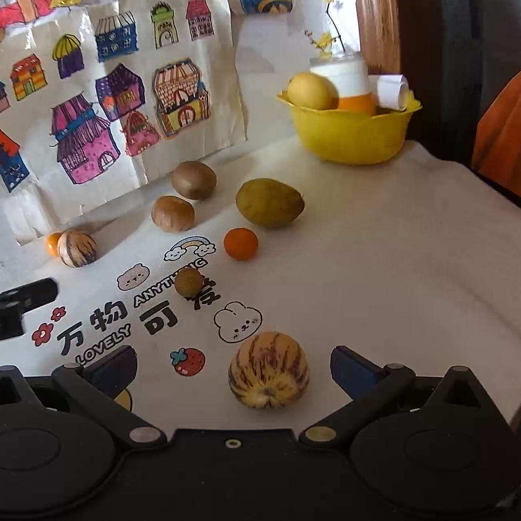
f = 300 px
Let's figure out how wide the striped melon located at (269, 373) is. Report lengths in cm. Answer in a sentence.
The real width of the striped melon located at (269, 373) is roughly 5.0 centimetres.

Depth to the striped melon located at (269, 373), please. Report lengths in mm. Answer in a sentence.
Looking through the camera, the striped melon located at (269, 373) is about 172 millimetres away.

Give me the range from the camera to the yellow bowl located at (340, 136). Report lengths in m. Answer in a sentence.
The distance between the lens and the yellow bowl located at (340, 136) is 0.344 metres.

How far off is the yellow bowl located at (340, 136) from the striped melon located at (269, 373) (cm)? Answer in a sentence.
As the crow flies, the striped melon located at (269, 373) to the yellow bowl located at (340, 136) is 31.8 centimetres.

